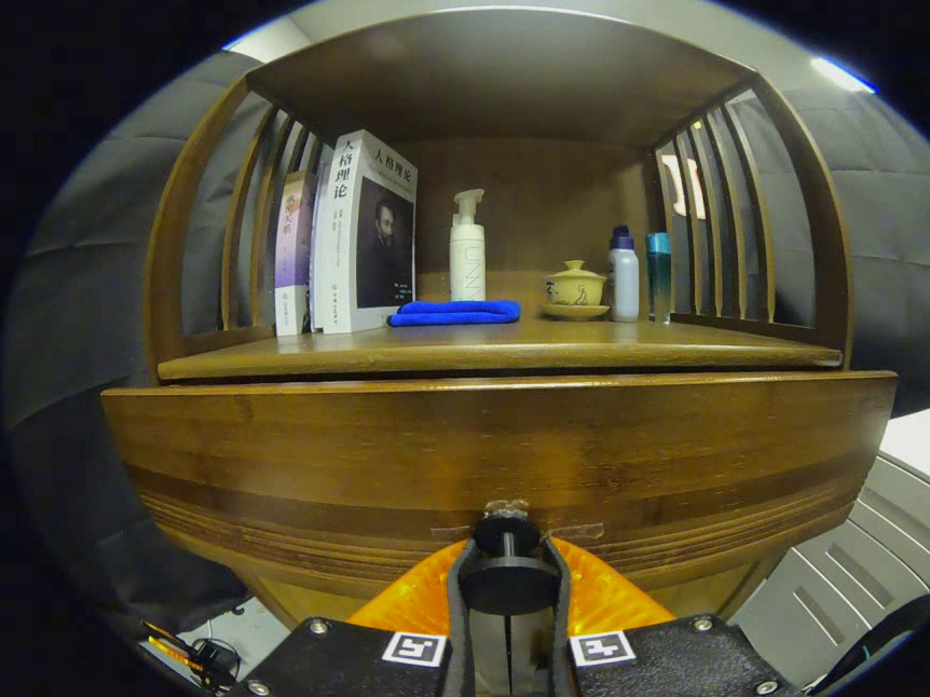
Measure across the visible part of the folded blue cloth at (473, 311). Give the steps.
Real size ≈ 13.7 cm
Edges: (394, 314), (519, 310)
Apparent size = √((519 - 394)² + (314 - 310)²) = 125 px
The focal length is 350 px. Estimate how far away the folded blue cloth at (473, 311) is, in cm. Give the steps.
Distance = focal length · real size / apparent size = 350 · 13.7 / 125 = 38.4 cm
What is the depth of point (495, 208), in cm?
46.9
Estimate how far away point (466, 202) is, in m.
0.379
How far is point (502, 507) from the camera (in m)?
0.155
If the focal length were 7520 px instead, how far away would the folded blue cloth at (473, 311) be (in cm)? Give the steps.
Distance = focal length · real size / apparent size = 7520 · 13.7 / 125 = 824.2 cm
